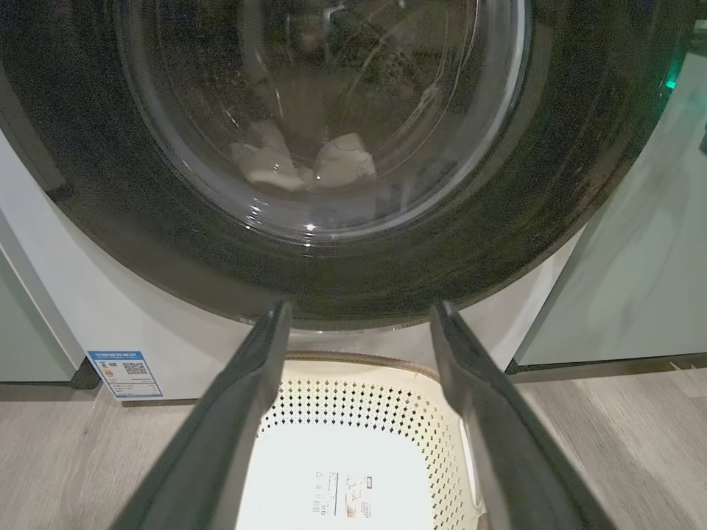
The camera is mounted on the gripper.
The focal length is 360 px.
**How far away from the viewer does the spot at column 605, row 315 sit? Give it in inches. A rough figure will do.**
20 inches.

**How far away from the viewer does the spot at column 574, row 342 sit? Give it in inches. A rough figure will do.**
22 inches.

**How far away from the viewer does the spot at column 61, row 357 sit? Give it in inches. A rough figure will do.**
20 inches.

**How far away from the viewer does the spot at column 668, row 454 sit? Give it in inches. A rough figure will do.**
22 inches.

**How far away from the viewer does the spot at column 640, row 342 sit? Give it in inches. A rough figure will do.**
23 inches.

